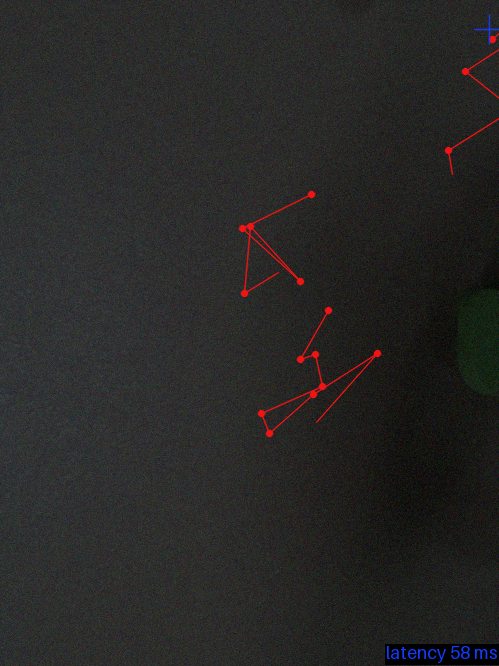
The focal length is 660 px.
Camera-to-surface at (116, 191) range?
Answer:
144 mm
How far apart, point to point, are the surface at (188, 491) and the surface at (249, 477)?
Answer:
13 mm
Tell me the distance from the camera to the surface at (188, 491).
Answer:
142 mm
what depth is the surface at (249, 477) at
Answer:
143 mm
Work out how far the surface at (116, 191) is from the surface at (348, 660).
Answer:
115 mm
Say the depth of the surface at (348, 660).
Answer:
143 mm
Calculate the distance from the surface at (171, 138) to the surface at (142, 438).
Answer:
65 mm
